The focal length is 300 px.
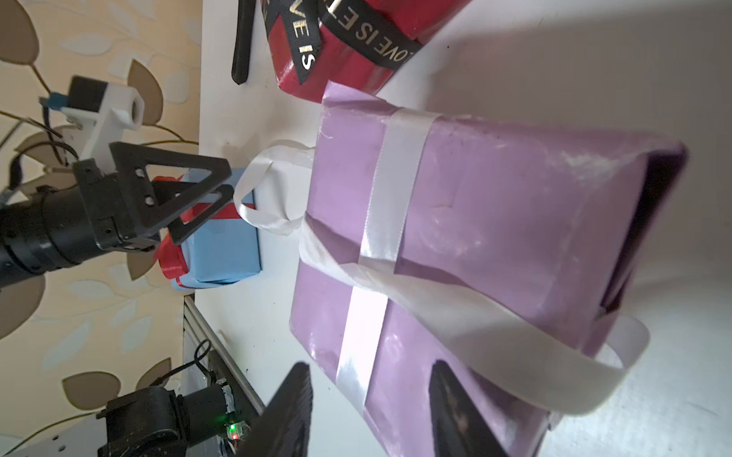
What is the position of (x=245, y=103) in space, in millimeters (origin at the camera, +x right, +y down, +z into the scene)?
(-172, -168, 417)

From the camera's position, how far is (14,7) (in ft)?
1.531

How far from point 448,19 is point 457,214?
0.457 feet

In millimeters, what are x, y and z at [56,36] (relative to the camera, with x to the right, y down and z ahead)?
(-543, -314, 504)

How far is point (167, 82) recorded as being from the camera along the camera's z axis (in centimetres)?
62.8

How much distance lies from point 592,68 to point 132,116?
0.370m

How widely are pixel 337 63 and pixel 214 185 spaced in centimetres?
15.7

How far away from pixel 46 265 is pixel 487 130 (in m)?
0.343

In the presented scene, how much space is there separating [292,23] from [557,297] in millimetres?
184

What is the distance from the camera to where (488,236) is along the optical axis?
99mm

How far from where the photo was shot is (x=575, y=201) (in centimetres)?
7.9

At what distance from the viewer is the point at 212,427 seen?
17.33 inches

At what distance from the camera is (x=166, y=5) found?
0.597 metres

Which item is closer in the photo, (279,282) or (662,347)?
(662,347)

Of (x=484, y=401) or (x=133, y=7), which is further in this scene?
(x=133, y=7)

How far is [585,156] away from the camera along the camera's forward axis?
0.251 ft

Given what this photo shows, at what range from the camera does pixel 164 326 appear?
0.722 meters

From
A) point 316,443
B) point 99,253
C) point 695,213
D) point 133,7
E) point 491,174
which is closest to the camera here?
point 491,174

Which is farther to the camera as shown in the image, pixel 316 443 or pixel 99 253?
pixel 316 443

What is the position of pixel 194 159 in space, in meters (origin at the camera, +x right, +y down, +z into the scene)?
(-0.153, -0.058, 0.263)

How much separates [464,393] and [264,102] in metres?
0.385

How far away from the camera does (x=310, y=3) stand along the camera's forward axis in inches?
6.32

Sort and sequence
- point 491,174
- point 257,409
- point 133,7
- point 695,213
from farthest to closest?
point 133,7 → point 257,409 → point 695,213 → point 491,174
